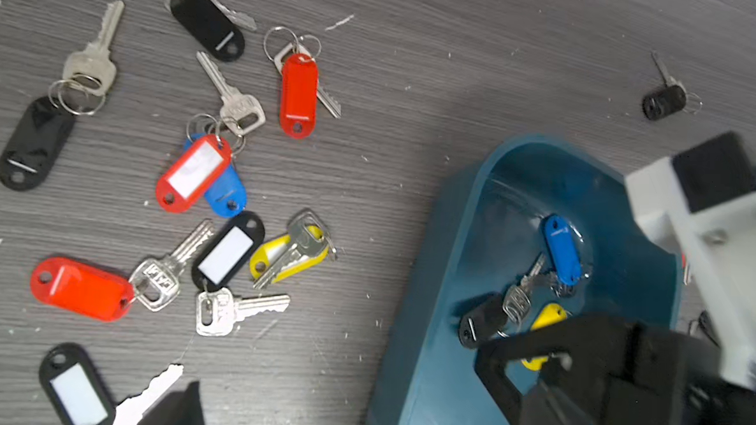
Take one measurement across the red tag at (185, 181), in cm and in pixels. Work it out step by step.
Actual span ≈ 5.0 cm
Endpoints: (161, 207), (224, 141)
Span in pixels = √((224 - 161)² + (207 - 141)²) = 91 px
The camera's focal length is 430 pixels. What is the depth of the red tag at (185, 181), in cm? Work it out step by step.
Depth = focal length × actual span / span in pixels = 430 × 5.0 / 91 = 23.6 cm
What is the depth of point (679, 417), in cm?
12.8
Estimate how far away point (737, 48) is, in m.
0.42
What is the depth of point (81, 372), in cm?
21.8
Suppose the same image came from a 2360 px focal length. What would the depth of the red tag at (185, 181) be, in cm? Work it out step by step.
Depth = focal length × actual span / span in pixels = 2360 × 5.0 / 91 = 129.7 cm
